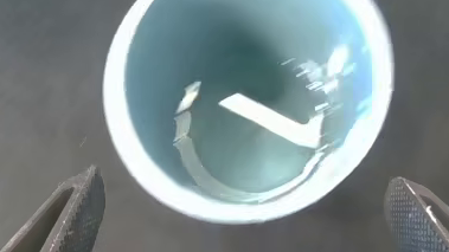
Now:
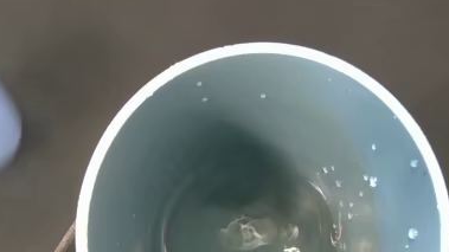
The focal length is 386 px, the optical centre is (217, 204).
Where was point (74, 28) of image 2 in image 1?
out of view
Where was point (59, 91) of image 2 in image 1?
out of view
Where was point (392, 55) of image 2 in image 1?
out of view
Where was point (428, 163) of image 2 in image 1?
moved
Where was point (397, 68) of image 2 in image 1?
out of view
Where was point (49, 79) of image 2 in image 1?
out of view
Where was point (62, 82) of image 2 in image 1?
out of view
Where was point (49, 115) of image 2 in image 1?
out of view
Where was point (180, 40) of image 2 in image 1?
out of view
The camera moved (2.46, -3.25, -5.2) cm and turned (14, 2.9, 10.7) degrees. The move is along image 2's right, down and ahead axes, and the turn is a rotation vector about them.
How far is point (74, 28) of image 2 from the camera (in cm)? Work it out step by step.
In image 1: out of view, so can't triangulate
Depth ≈ 30.2 cm
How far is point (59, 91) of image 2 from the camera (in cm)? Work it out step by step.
In image 1: out of view, so can't triangulate
Depth ≈ 29.1 cm
